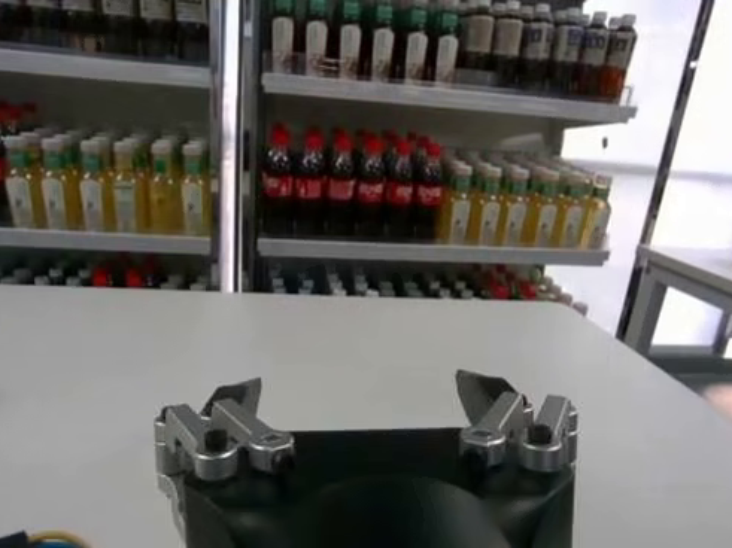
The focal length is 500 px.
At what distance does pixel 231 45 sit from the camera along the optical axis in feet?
2.926

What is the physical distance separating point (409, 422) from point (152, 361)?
0.236 meters

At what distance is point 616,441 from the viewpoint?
395 mm

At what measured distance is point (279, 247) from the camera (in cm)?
112.4

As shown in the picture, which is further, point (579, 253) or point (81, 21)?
point (579, 253)

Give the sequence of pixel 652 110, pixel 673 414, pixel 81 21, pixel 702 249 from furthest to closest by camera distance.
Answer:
pixel 652 110 > pixel 702 249 > pixel 81 21 > pixel 673 414

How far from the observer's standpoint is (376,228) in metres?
1.189

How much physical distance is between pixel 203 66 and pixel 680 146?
1739mm

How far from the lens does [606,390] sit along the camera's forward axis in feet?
1.543

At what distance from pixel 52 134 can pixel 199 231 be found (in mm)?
415

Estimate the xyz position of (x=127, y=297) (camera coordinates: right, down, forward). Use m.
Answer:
(-0.278, 0.027, 0.564)

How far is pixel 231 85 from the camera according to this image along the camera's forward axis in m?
0.914

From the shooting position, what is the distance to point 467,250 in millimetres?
1199

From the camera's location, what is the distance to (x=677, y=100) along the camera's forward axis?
1106 millimetres

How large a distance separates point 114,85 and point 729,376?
105.76 inches

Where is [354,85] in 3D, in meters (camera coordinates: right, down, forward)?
(-0.027, -0.404, 1.063)

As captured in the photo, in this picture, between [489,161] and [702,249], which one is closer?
[702,249]

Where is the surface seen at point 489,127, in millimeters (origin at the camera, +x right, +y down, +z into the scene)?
(370, -440, 1498)

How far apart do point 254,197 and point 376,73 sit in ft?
1.276

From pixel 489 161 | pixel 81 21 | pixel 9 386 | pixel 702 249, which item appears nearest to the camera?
pixel 9 386

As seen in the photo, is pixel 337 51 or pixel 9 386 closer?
pixel 9 386

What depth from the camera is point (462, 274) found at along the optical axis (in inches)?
57.14

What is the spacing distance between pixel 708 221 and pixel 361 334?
6.679ft
